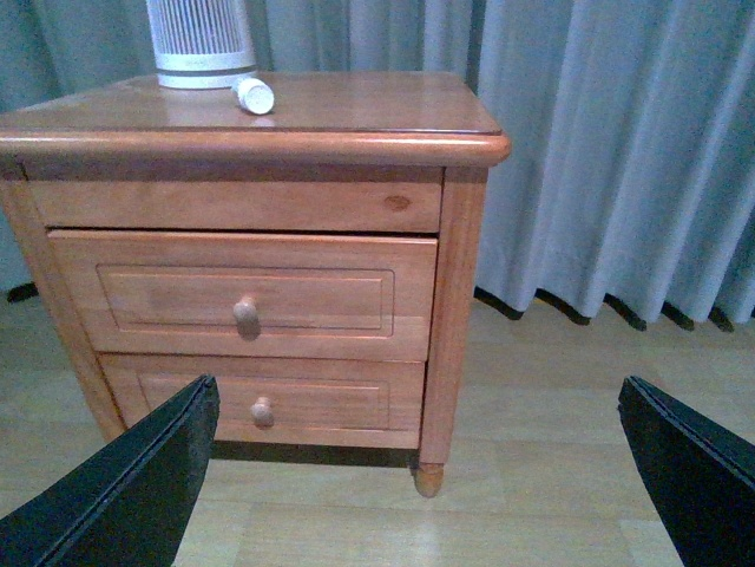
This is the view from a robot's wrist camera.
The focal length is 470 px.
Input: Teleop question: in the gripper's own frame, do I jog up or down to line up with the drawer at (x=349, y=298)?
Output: down
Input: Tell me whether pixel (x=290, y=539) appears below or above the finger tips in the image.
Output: below
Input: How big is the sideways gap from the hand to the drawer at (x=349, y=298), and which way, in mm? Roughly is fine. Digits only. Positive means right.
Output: -37
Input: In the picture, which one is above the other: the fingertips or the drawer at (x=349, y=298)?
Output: the drawer at (x=349, y=298)
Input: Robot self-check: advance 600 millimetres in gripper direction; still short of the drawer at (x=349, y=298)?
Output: no
